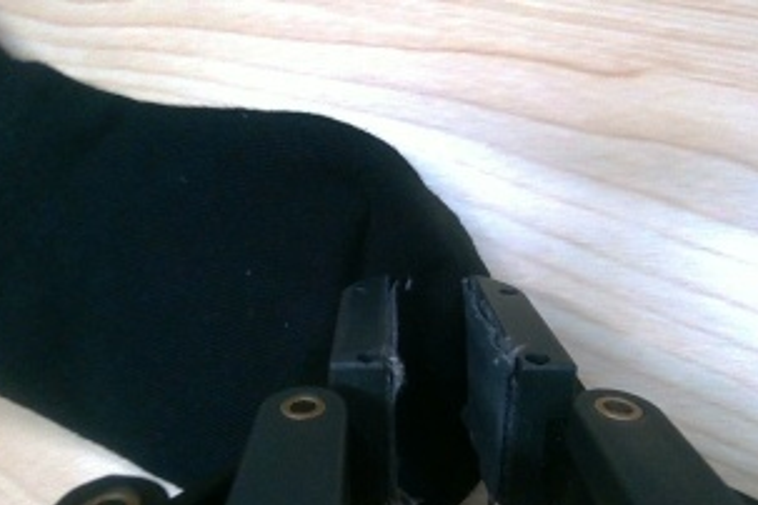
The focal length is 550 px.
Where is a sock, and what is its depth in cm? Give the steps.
Position in the image: (108, 243)
Edge pixels: (100, 441), (202, 109)
Size in the image = √((202 − 100)² + (441 − 109)²) = 347 px
Physical size ≈ 8.0 cm
Depth = focal length × physical size / size in the image = 550 × 8.0 / 347 = 12.7 cm
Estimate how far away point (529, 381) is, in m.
0.071
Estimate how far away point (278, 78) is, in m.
0.144
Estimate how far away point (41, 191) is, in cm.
13.7
